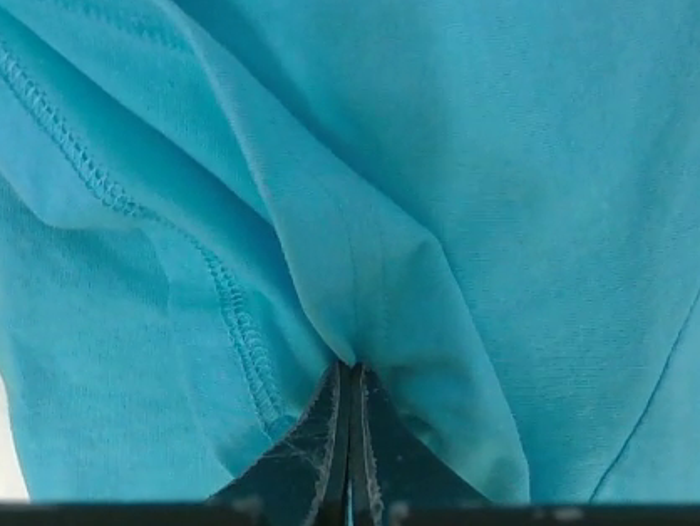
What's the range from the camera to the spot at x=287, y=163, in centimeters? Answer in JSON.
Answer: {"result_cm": 13.9}
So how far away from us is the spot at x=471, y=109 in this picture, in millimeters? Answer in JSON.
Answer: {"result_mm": 138}
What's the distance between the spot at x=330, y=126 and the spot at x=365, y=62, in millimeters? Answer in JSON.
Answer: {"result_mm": 15}
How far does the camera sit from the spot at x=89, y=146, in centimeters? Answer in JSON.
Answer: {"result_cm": 14.3}
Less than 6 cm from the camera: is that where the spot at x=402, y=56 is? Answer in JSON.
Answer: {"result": false}
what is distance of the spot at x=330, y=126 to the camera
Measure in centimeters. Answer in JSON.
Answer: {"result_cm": 14.2}
